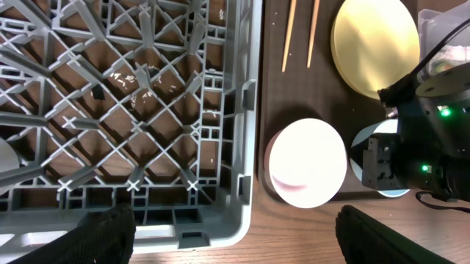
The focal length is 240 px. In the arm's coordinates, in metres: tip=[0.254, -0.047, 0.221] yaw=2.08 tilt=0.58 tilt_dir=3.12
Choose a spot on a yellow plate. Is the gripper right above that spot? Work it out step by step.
Yellow plate: pixel (374, 32)
Spot straight below the gripper: (180, 164)
Error right in the image ≈ 0.323 m
Error up in the image ≈ 0.223 m
Image right, in the arm's axes = (cos(yaw), sin(yaw)) = (cos(2.08), sin(2.08)) = (-0.487, 0.873)
Image up, in the arm's axes = (-sin(yaw), cos(yaw)) = (-0.873, -0.487)
Move = error right × image right + error up × image up = 0.323 × (-0.487, 0.873) + 0.223 × (-0.873, -0.487) = (-0.352, 0.173) m
Goal = tip + move = (0.254, -0.047) + (-0.352, 0.173) = (-0.098, 0.126) m
Distance to move = √((-0.352)² + 0.173²) = 0.392 m
Lined up (within 0.02 m)? 0.392 ≥ 0.02, so no
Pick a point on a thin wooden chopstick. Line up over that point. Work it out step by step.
Thin wooden chopstick: pixel (288, 41)
Spot straight below the gripper: (180, 164)
Error right in the image ≈ 0.153 m
Error up in the image ≈ 0.182 m
Image right, in the arm's axes = (cos(yaw), sin(yaw)) = (cos(2.08), sin(2.08)) = (-0.487, 0.873)
Image up, in the arm's axes = (-sin(yaw), cos(yaw)) = (-0.873, -0.487)
Move = error right × image right + error up × image up = 0.153 × (-0.487, 0.873) + 0.182 × (-0.873, -0.487) = (-0.233, 0.045) m
Goal = tip + move = (0.254, -0.047) + (-0.233, 0.045) = (0.021, -0.002) m
Distance to move = √((-0.233)² + 0.045²) = 0.237 m
Lined up already (within 0.02 m)? 0.237 ≥ 0.02, so no
